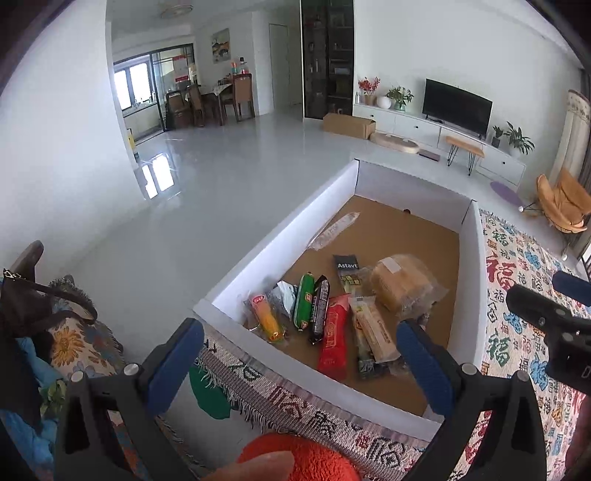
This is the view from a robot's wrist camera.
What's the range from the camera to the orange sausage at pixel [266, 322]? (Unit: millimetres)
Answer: 297 millimetres
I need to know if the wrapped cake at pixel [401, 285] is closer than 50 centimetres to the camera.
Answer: yes
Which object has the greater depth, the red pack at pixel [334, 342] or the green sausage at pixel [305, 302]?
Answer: the green sausage
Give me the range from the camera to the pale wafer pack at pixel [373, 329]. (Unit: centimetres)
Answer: 28.4 centimetres
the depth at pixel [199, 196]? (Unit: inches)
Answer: 65.8 inches
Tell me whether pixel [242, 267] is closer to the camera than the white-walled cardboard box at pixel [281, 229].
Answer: yes
